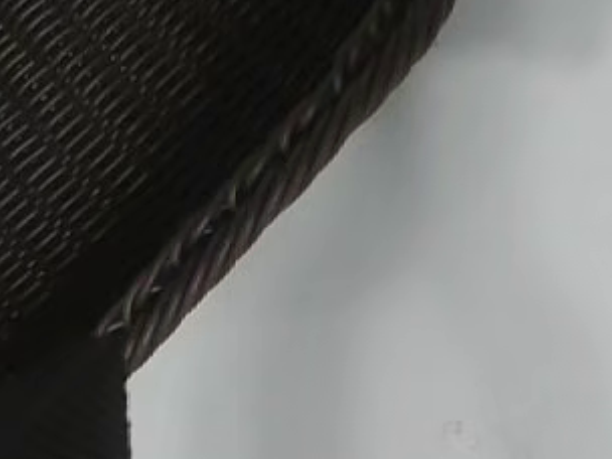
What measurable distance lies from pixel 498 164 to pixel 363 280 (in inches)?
2.30

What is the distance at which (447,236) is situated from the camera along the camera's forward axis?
322 millimetres

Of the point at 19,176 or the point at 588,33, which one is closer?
the point at 588,33

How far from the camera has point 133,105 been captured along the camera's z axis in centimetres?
36.0

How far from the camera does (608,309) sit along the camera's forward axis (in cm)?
30.3

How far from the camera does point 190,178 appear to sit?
1.158 feet

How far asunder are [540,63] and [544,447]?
117 millimetres

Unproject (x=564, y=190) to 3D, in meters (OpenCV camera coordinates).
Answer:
(0.078, -0.012, 0.306)

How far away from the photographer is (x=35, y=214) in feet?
1.242

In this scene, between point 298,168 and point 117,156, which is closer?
point 298,168

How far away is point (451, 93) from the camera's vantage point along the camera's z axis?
0.318 m

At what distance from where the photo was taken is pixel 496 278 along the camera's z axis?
1.038 ft

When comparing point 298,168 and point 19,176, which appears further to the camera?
point 19,176

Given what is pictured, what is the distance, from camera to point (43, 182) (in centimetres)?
37.7

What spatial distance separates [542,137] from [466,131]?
0.080 feet

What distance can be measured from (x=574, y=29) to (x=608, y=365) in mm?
101

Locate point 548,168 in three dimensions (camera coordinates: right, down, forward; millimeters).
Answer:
(73, -18, 307)

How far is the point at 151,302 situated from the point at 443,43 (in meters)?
0.122

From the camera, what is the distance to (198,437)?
36.3cm

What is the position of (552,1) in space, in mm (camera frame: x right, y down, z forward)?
(75, -69, 304)

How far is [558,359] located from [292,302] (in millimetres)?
89
